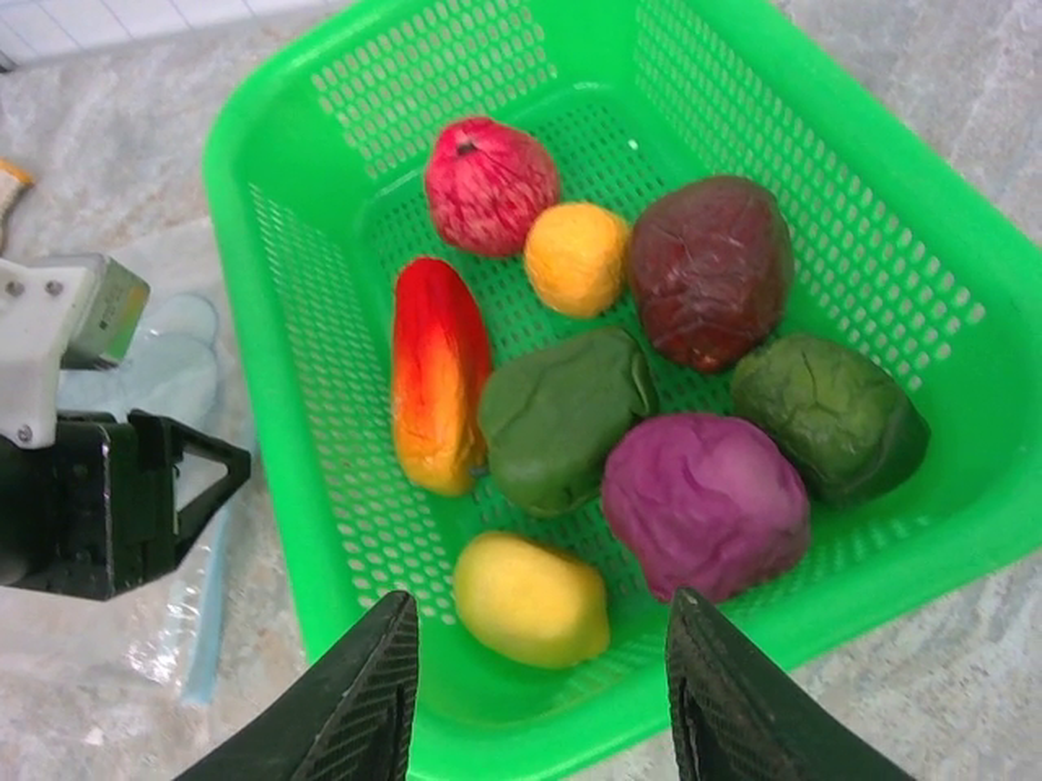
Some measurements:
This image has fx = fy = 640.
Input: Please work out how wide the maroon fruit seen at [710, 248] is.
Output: 2.6 in
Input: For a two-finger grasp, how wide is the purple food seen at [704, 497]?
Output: 2.6 in
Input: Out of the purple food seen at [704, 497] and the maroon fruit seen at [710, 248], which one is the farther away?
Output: The maroon fruit
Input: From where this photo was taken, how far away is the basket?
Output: 14.6 in
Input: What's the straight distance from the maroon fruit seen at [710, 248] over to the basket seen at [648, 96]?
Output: 6.5 in
